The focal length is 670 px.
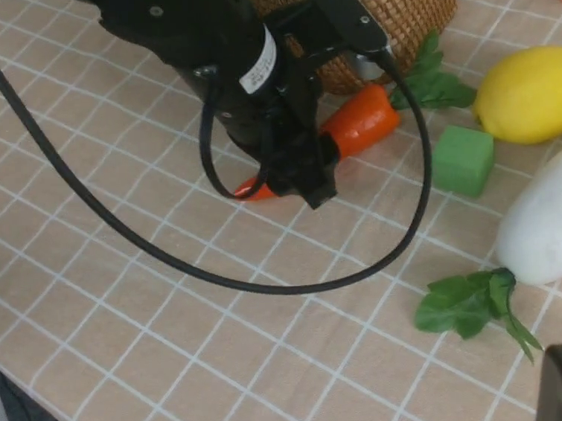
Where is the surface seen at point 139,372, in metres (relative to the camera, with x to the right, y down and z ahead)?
(-0.099, 0.115, 0.483)

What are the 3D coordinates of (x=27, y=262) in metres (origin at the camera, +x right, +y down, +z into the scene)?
(-0.205, 0.042, 0.568)

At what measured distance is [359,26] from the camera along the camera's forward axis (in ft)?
1.342

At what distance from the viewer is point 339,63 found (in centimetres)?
53.9

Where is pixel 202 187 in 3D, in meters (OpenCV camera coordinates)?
(-0.064, -0.019, 0.563)

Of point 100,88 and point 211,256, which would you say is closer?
point 211,256

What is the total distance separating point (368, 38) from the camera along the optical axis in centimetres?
40.6

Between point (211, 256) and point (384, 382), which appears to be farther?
point (211, 256)

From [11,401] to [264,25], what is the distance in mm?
394

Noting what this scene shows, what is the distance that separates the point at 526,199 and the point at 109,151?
365 millimetres

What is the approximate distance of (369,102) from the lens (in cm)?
51.6

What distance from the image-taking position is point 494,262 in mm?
454

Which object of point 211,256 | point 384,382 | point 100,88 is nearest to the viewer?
point 384,382

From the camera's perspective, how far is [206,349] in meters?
0.479

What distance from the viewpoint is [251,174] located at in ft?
1.822

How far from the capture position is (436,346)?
0.433m

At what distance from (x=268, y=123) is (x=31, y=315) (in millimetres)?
261

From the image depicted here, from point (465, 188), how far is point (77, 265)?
0.309 metres

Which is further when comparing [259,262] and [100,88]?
[100,88]

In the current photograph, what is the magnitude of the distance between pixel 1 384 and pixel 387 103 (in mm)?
388

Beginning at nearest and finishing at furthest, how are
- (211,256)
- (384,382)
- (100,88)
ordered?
(384,382), (211,256), (100,88)

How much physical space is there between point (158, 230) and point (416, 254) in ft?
0.683

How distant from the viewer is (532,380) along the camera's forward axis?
0.405m
